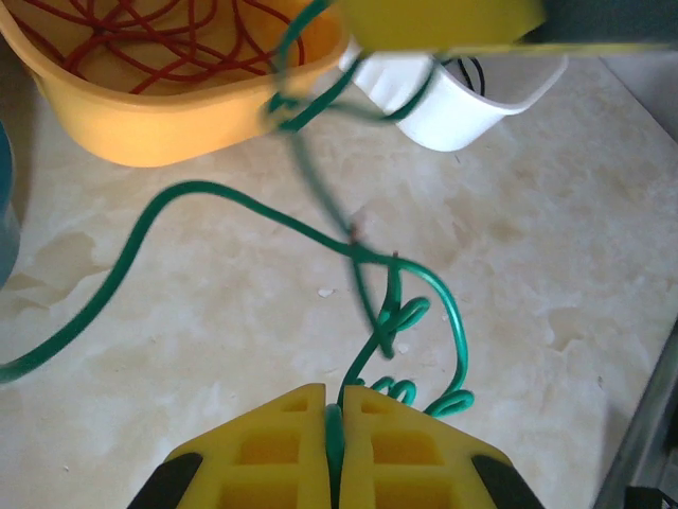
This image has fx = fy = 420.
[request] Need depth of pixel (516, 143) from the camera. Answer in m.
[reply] The depth is 0.357 m.
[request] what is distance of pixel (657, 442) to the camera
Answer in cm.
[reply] The camera is 27.8 cm from pixel (657, 442).
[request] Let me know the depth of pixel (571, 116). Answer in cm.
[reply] I'd say 41.1 cm.
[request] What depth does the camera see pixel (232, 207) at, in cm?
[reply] Roughly 23.2 cm.
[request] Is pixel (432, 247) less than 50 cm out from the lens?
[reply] yes
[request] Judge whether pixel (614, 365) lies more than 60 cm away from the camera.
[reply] no
